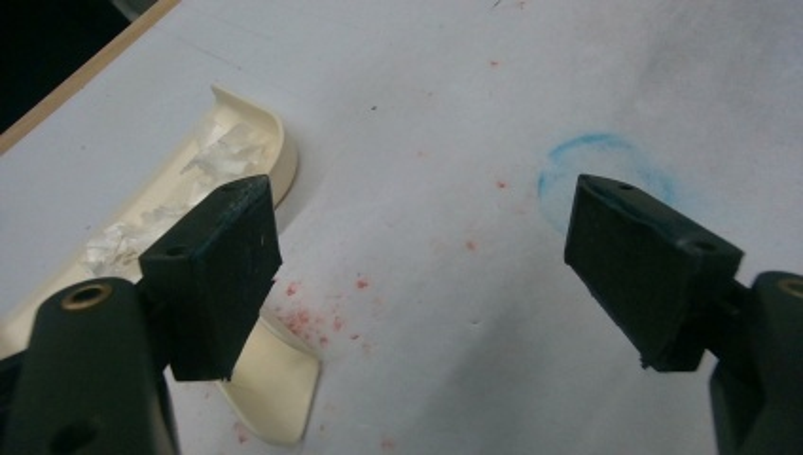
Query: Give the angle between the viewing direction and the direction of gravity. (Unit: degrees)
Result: Around 34 deg
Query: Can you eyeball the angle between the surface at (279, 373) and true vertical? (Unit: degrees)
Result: Around 90 deg
